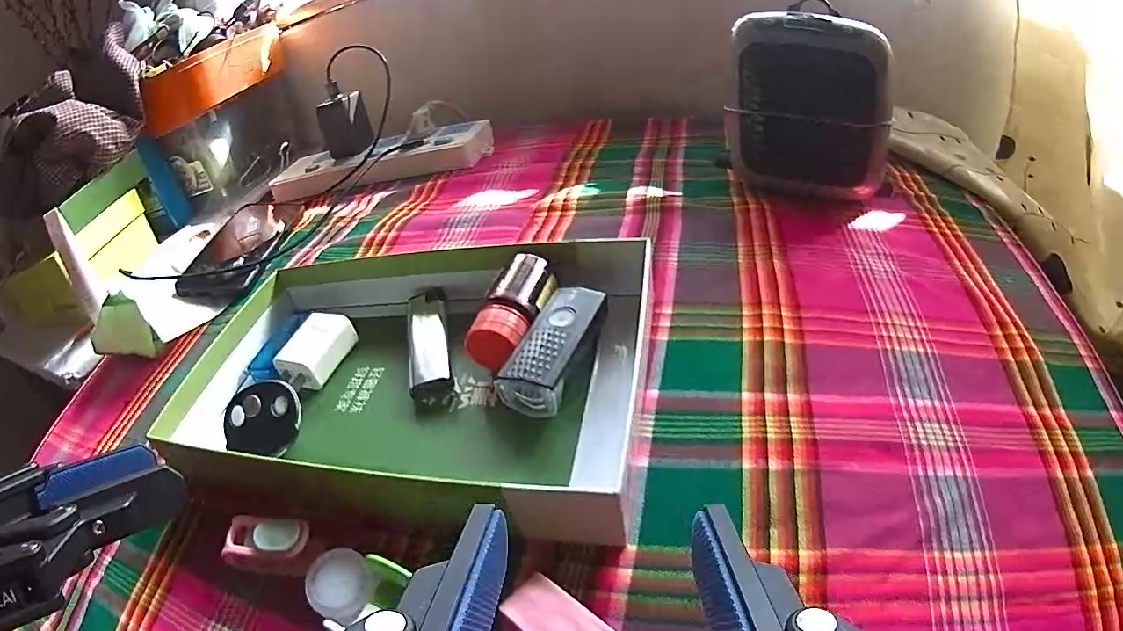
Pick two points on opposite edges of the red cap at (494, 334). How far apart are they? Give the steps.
True span ≈ 3.0 cm
Edges: (476, 362), (511, 308)
Span in pixels = √((511 − 476)² + (362 − 308)²) = 64 px
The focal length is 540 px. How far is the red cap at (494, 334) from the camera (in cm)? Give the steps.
Distance from the camera = focal length × true span / span in pixels = 540 × 3.0 / 64 = 25.3 cm
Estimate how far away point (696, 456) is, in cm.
20.7
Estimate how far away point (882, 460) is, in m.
0.19
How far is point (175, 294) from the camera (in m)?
0.34
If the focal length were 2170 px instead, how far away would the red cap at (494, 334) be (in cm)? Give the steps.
Distance from the camera = focal length × true span / span in pixels = 2170 × 3.0 / 64 = 101.7 cm
